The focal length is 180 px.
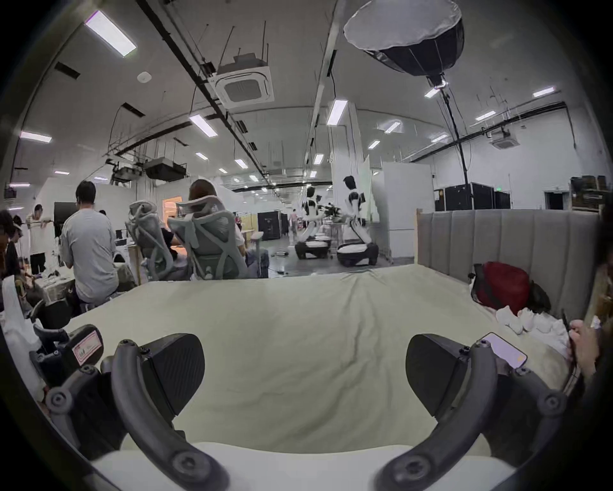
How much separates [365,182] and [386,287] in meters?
3.288

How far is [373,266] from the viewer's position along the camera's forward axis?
9.416 feet

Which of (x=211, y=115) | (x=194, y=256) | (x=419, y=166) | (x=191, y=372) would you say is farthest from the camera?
(x=211, y=115)

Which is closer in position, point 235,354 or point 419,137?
point 235,354

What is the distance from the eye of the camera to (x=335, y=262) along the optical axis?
3.346 meters

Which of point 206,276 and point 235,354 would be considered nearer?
point 235,354

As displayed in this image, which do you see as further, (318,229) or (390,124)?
(390,124)

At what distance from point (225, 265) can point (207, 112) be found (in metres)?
5.194

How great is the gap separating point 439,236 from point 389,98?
6575 millimetres

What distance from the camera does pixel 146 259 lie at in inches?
49.19

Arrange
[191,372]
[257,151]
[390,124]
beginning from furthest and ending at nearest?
[257,151] > [390,124] > [191,372]

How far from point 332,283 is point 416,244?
0.670 m

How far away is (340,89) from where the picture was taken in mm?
4322

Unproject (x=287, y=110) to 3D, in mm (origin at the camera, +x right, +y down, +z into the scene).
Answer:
(-687, -4869, 5378)

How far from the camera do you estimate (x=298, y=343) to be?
45.5 cm

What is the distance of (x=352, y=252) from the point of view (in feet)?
9.459

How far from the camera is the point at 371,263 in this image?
2893 millimetres

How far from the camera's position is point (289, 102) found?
16.190 feet

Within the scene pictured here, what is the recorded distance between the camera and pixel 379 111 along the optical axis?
543.6 centimetres

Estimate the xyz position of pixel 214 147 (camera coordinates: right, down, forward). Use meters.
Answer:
(-3.959, -4.233, 6.432)

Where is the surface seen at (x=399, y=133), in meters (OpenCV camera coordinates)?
(4.042, -4.879, 6.287)

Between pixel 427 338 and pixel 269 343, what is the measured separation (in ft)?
1.541

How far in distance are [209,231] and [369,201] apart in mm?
2977
